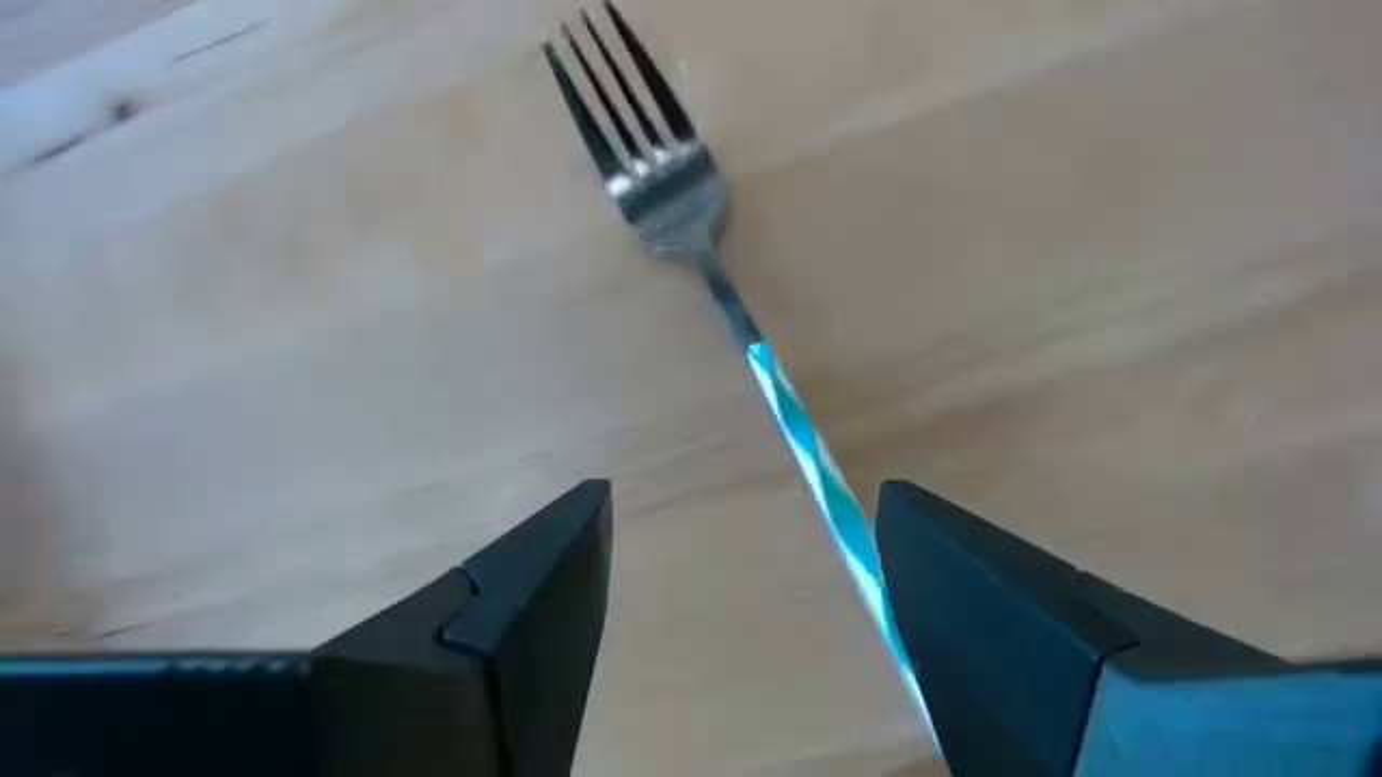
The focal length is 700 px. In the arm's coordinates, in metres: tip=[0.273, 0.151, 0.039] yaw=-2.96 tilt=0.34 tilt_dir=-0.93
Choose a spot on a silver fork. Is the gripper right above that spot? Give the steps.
Silver fork: pixel (646, 175)
Where the gripper would land: (777, 465)
Error right in the picture: about -0.029 m
Error up in the picture: about 0.066 m
Picture right, in the arm's axes = (cos(yaw), sin(yaw)) = (cos(-2.96), sin(-2.96)) = (-0.984, -0.181)
Picture up, in the arm's axes = (-sin(yaw), cos(yaw)) = (0.181, -0.984)
Move = error right * picture right + error up * picture up = -0.029 * (-0.984, -0.181) + 0.066 * (0.181, -0.984) = (0.040, -0.060) m
New position = tip + move = (0.273, 0.151) + (0.040, -0.060) = (0.313, 0.091) m
Length of the move = sqrt(0.040^2 + (-0.060)^2) = 0.072 m
Lined up (within 0.02 m)? 0.072 >= 0.02, so no
